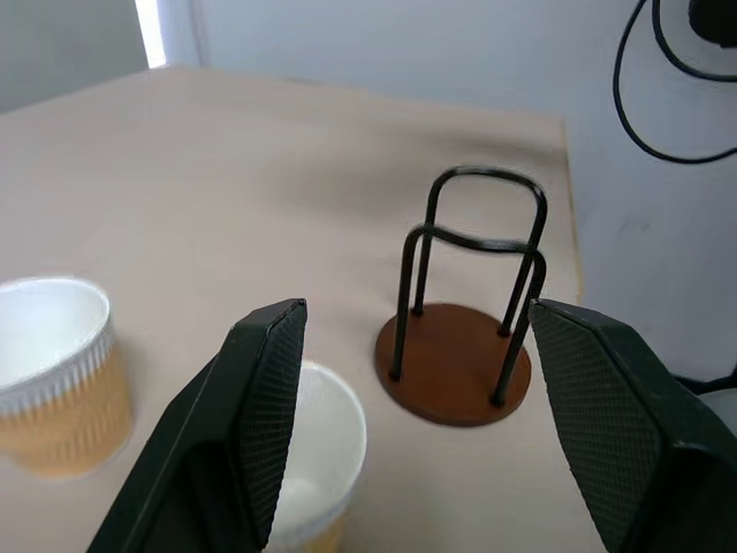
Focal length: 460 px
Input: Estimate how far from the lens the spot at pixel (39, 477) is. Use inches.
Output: 9 in
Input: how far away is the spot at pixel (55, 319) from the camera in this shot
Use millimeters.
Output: 222 mm
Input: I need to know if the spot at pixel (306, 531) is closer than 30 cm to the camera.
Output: Yes
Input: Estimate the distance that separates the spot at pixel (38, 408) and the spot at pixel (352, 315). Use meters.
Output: 0.20 m
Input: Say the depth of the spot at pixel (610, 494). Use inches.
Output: 3 in
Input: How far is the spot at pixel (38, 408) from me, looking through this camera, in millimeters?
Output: 178 mm
